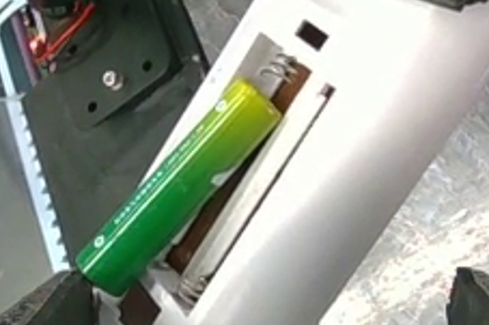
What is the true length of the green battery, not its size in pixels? 0.043 metres.
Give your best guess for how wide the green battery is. 0.010 metres.
